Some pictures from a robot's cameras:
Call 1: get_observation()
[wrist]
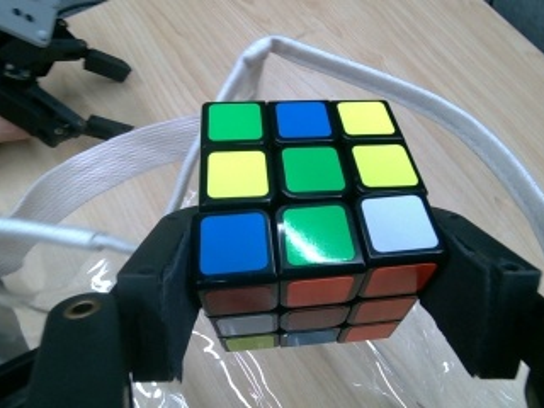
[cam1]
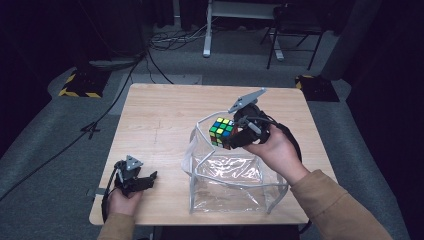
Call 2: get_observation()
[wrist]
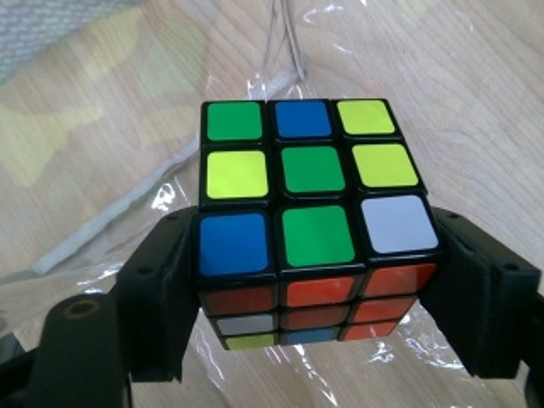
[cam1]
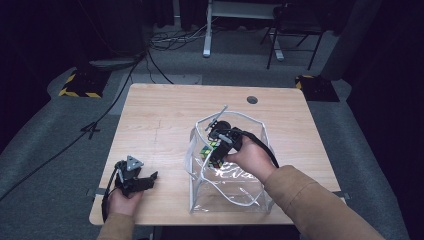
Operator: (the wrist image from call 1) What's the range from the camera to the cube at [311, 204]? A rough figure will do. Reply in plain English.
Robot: The camera sees the cube at [311, 204] at a depth of 3 inches.
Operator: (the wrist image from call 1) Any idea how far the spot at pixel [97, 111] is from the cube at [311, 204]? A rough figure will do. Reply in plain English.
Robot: Straight-line distance, the spot at pixel [97, 111] to the cube at [311, 204]: 14 inches.
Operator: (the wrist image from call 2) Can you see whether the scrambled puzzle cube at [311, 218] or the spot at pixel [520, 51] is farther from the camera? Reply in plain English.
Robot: Depth comparison of the scrambled puzzle cube at [311, 218] and the spot at pixel [520, 51]: the farther is the spot at pixel [520, 51].
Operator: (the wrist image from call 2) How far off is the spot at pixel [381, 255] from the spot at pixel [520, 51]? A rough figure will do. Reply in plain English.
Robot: The real-world distance between the spot at pixel [520, 51] and the spot at pixel [381, 255] is approximately 8 inches.
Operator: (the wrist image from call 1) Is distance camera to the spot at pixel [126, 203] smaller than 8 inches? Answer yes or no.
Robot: No.
